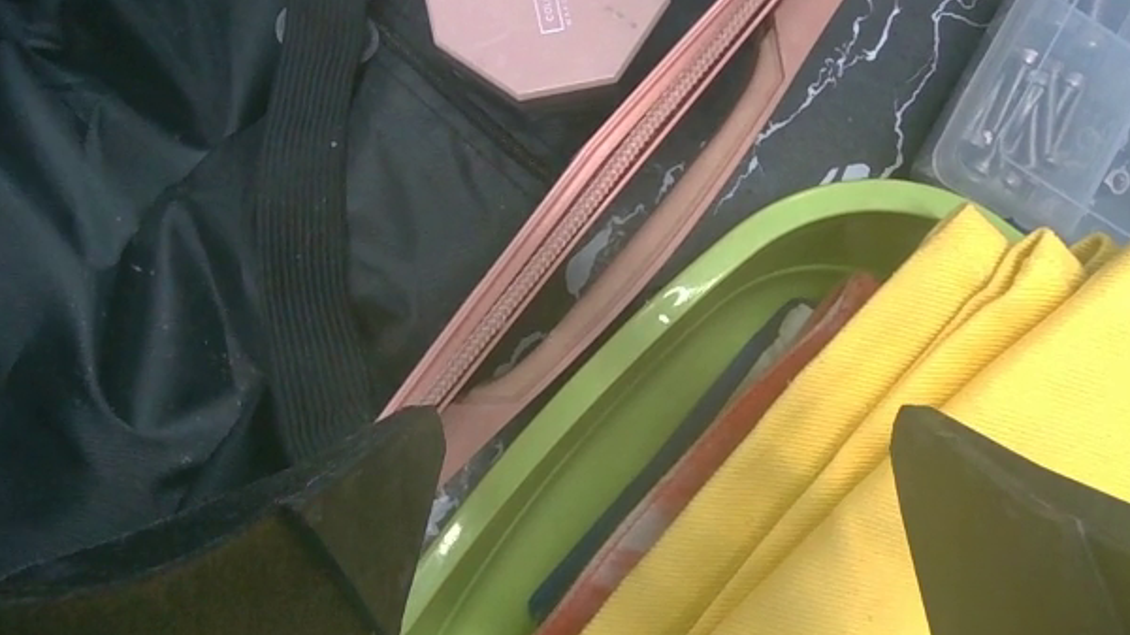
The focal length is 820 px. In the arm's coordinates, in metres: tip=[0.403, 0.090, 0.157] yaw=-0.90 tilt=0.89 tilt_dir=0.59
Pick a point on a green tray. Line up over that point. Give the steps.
Green tray: at (842, 228)
Spot straight below the gripper: (638, 392)
Offset right in the picture ~ 0.057 m
Offset up in the picture ~ 0.044 m
Picture right, in the arm's axes = (cos(yaw), sin(yaw)) = (cos(-0.90), sin(-0.90)) = (0.622, -0.783)
Picture up, in the arm's axes = (-sin(yaw), cos(yaw)) = (0.783, 0.622)
Move = offset right * picture right + offset up * picture up = 0.057 * (0.622, -0.783) + 0.044 * (0.783, 0.622) = (0.070, -0.017) m
Goal = tip + move = (0.403, 0.090) + (0.070, -0.017) = (0.473, 0.073) m
Length of the move = sqrt(0.070**2 + (-0.017)**2) = 0.072 m
Lined up to begin with (within 0.02 m)? 0.072 >= 0.02, so no
